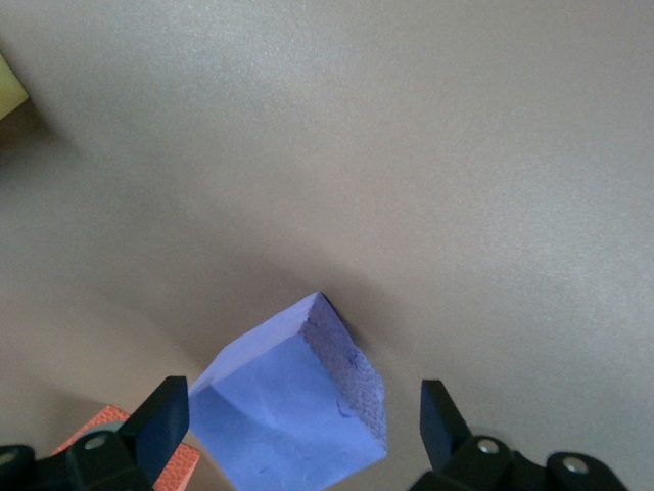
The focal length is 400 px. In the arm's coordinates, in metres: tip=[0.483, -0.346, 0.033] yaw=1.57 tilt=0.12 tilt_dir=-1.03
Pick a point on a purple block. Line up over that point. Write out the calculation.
Purple block: pixel (291, 409)
Going straight down, the gripper lands at: (305, 399)
Gap right in the image ~ -0.002 m
Gap up in the image ~ 0.006 m (measured parallel to the ground, though from here the point appears below the landing spot)
Image right, in the arm's axes = (cos(yaw), sin(yaw)) = (cos(1.57), sin(1.57)) = (0.001, 1.000)
Image up, in the arm's axes = (-sin(yaw), cos(yaw)) = (-1.000, 0.001)
Move = gap right * image right + gap up * image up = -0.002 * (0.001, 1.000) + 0.006 * (-1.000, 0.001) = (-0.006, -0.002) m
Target = tip + move = (0.483, -0.346) + (-0.006, -0.002) = (0.477, -0.348) m
Distance to move = sqrt((-0.006)**2 + (-0.002)**2) = 0.006 m
Lined up already (within 0.02 m)? 0.006 < 0.02, so yes
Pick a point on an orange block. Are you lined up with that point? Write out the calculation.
Orange block: pixel (178, 470)
Going straight down, the gripper lands at: (305, 399)
Gap right in the image ~ -0.073 m
Gap up in the image ~ -0.057 m
Image right, in the arm's axes = (cos(yaw), sin(yaw)) = (cos(1.57), sin(1.57)) = (0.001, 1.000)
Image up, in the arm's axes = (-sin(yaw), cos(yaw)) = (-1.000, 0.001)
Move = gap right * image right + gap up * image up = -0.073 * (0.001, 1.000) + (-0.057) * (-1.000, 0.001) = (0.057, -0.073) m
Target = tip + move = (0.483, -0.346) + (0.057, -0.073) = (0.540, -0.419) m
Distance to move = sqrt(0.057**2 + (-0.073)**2) = 0.093 m
Lined up (within 0.02 m)? 0.093 >= 0.02, so no
